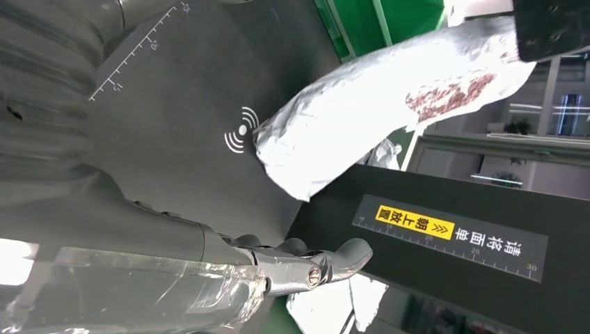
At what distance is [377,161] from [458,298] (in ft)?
1.010

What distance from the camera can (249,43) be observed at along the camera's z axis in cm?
34.8

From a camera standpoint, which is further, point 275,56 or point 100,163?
point 275,56

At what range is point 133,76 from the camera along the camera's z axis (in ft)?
0.828

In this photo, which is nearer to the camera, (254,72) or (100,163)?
(100,163)

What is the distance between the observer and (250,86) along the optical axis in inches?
13.88

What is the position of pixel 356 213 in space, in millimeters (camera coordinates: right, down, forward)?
(82, 58, 401)

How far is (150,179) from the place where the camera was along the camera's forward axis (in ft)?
0.892

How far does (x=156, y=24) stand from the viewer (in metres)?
0.264

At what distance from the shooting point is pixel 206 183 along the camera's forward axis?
318 mm

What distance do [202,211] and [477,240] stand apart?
29.5 cm

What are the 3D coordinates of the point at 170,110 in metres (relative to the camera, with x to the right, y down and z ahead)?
(-0.117, -0.056, 0.280)

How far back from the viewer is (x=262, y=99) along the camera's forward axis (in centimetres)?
37.0

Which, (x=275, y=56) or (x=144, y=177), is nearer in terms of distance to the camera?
(x=144, y=177)

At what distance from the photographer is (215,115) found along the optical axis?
0.319m

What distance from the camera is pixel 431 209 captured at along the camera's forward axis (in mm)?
359

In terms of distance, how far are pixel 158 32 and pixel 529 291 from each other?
416mm

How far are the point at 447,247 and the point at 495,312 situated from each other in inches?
2.87

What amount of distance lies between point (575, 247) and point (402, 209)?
0.533ft

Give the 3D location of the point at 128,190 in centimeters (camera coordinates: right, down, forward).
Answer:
(-14.5, 1.7, 25.9)

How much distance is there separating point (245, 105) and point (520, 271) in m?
0.332
